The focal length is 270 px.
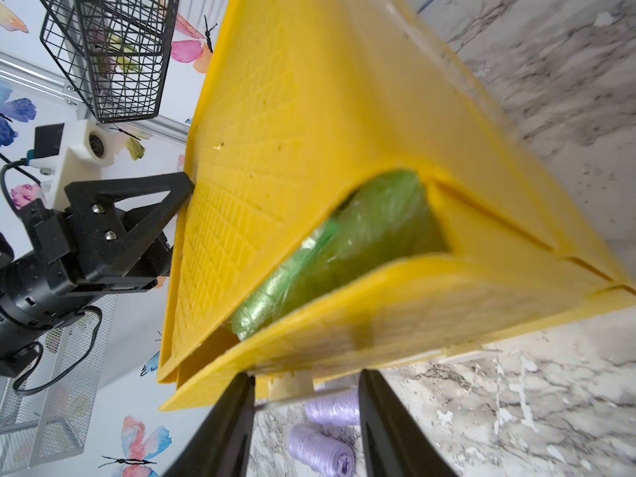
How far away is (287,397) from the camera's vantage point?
0.321 ft

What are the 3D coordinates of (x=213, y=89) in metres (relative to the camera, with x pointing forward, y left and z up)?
(0.188, 0.076, 0.101)

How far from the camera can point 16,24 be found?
387 mm

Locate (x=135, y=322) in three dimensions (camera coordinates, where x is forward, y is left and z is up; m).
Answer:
(0.556, 0.398, -0.170)

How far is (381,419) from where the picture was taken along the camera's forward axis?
0.241ft

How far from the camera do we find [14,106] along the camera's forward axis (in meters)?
0.463

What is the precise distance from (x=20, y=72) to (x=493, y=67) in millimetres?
750

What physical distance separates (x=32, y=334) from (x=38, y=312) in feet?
0.089

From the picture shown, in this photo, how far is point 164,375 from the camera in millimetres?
141

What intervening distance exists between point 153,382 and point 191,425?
0.132 metres

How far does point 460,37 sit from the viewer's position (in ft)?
0.974

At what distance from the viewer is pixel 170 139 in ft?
2.035

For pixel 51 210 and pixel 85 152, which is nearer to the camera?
pixel 51 210

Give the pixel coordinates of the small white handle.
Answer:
(291, 386)

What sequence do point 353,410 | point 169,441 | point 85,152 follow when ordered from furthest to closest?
1. point 169,441
2. point 353,410
3. point 85,152

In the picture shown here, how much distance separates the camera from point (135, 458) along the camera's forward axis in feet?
1.740

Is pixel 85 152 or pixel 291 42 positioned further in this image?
pixel 85 152

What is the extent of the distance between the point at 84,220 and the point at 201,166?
84mm
